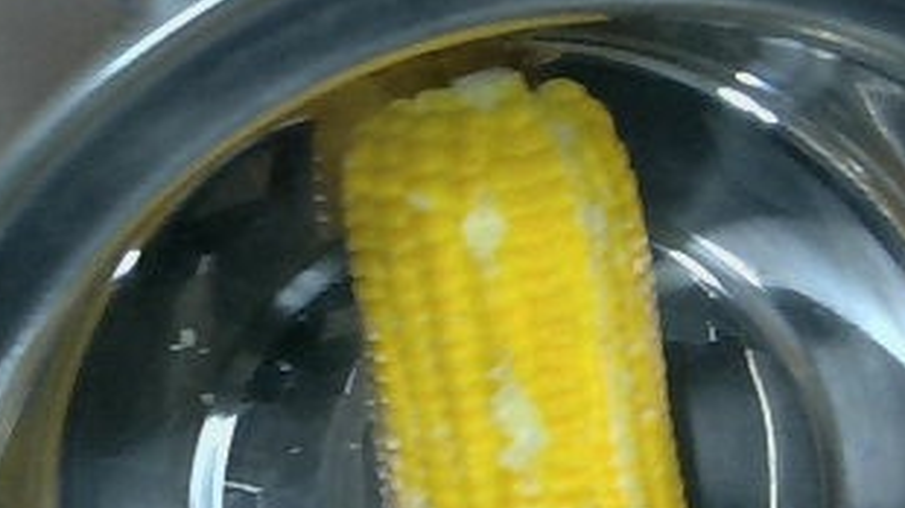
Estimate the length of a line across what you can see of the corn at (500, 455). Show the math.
Real size: about 4.9 cm
Opposite edges: (390, 474), (670, 427)
Apparent size = sqrt((670 - 390)^2 + (474 - 427)^2) = 284 px
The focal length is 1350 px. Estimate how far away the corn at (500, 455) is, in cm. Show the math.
Distance = focal length * real size / apparent size = 1350 * 4.9 / 284 = 23.3 cm
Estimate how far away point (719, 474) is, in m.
0.283
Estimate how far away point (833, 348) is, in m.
0.273
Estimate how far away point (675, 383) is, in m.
0.283
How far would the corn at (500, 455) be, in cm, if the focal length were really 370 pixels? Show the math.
Distance = focal length * real size / apparent size = 370 * 4.9 / 284 = 6.4 cm
